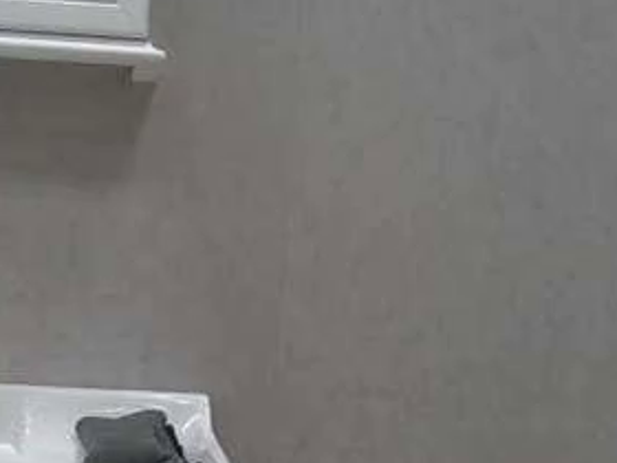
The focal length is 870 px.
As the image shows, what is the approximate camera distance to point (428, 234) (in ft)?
3.52

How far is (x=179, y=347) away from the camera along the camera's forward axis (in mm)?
1009

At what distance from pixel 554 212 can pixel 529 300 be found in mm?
109

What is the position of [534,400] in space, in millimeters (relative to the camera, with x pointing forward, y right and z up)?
(1103, 272, -210)

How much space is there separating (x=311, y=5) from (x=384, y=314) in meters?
0.37

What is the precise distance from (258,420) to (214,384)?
7.0 cm

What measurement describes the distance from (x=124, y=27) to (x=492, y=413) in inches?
24.99

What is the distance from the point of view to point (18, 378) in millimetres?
962

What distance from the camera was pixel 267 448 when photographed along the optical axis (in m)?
1.04

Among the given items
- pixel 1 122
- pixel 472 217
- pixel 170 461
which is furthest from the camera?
pixel 472 217

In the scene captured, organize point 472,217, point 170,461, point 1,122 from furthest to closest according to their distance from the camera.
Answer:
point 472,217 → point 1,122 → point 170,461

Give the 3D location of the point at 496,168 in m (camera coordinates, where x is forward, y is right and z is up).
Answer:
(1.087, 0.217, 0.071)

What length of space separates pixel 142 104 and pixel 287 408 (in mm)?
403

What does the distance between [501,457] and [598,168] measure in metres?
0.37

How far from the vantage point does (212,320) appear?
101.8 cm

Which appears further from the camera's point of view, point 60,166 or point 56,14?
point 60,166

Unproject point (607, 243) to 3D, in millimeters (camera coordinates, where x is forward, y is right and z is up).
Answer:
(1117, 352, -19)

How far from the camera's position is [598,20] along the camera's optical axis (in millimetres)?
1109

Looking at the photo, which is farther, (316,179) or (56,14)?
(316,179)

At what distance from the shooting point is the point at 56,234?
0.97 meters

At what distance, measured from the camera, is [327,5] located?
1.04 metres

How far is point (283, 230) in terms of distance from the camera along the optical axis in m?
1.03
